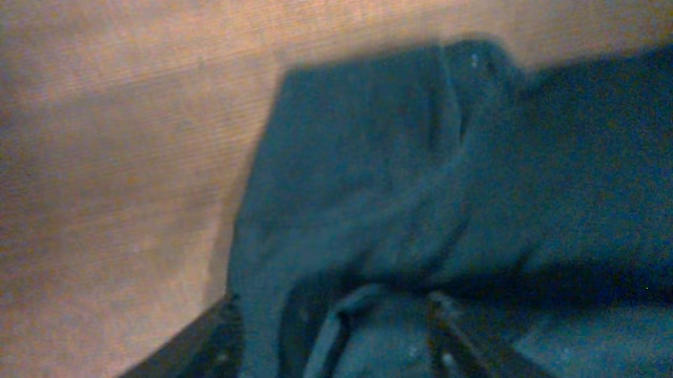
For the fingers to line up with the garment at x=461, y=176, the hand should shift 72 mm to the right.
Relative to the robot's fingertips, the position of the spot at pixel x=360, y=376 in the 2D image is lower.
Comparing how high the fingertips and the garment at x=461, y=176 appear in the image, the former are lower.
